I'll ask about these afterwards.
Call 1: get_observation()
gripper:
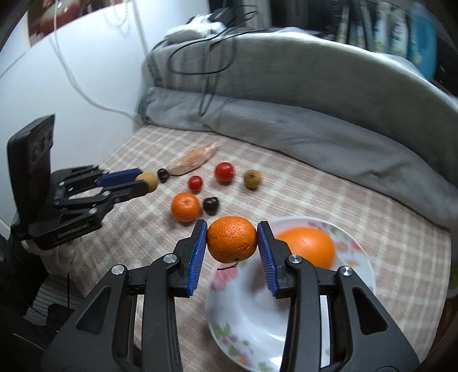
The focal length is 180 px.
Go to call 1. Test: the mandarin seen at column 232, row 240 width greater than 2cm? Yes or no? Yes.
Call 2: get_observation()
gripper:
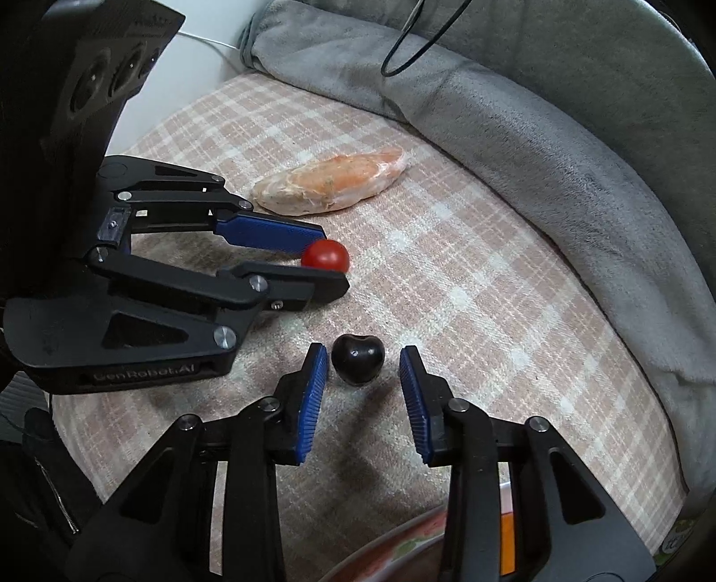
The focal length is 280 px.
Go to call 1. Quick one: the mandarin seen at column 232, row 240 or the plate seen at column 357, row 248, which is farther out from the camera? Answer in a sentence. Of the plate seen at column 357, row 248 and the mandarin seen at column 232, row 240, the more remote from the camera is the plate.
